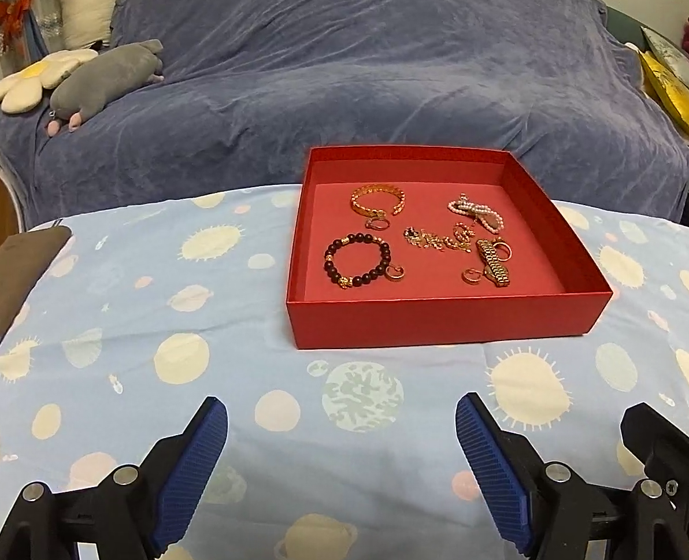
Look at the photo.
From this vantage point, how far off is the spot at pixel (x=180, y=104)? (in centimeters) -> 75.9
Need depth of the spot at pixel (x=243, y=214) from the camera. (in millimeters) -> 378
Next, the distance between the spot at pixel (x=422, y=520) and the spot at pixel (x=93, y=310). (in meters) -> 0.323
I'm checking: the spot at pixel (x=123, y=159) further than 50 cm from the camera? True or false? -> True.
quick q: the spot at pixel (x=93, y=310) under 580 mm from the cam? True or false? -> True.
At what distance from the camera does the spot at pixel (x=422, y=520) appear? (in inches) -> 6.4
